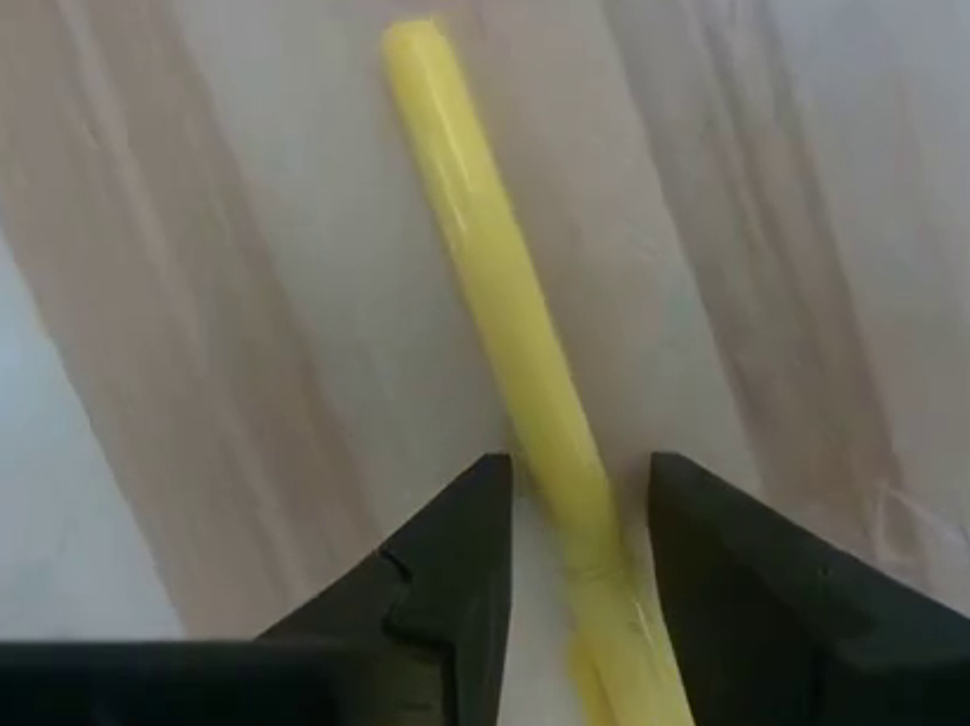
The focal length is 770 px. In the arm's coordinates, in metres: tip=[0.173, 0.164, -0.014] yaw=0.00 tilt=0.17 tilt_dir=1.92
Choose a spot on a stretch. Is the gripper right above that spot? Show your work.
Stretch: pixel (566, 490)
Going straight down, the gripper lands at: (582, 484)
Error right in the picture: about -0.002 m
Error up in the picture: about 0.000 m
Picture right, in the arm's axes = (cos(yaw), sin(yaw)) = (cos(0.00), sin(0.00)) = (1.000, 0.000)
Picture up, in the arm's axes = (-sin(yaw), cos(yaw)) = (0.000, 1.000)
Move = error right * picture right + error up * picture up = -0.002 * (1.000, 0.000) + 0.000 * (0.000, 1.000) = (-0.002, 0.000) m
Goal = tip + move = (0.173, 0.164) + (-0.002, 0.000) = (0.171, 0.164) m
Length of the move = sqrt((-0.002)^2 + 0.000^2) = 0.002 m
Lined up (within 0.02 m)? 0.002 < 0.02, so yes
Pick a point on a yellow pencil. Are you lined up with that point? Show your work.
Yellow pencil: pixel (486, 232)
Going straight down, the gripper lands at: (582, 484)
Error right in the picture: about -0.013 m
Error up in the picture: about 0.036 m
Picture right, in the arm's axes = (cos(yaw), sin(yaw)) = (cos(0.00), sin(0.00)) = (1.000, 0.000)
Picture up, in the arm's axes = (-sin(yaw), cos(yaw)) = (0.000, 1.000)
Move = error right * picture right + error up * picture up = -0.013 * (1.000, 0.000) + 0.036 * (0.000, 1.000) = (-0.013, 0.036) m
Goal = tip + move = (0.173, 0.164) + (-0.013, 0.036) = (0.160, 0.200) m
Length of the move = sqrt((-0.013)^2 + 0.036^2) = 0.038 m
Lined up (within 0.02 m)? 0.038 >= 0.02, so no
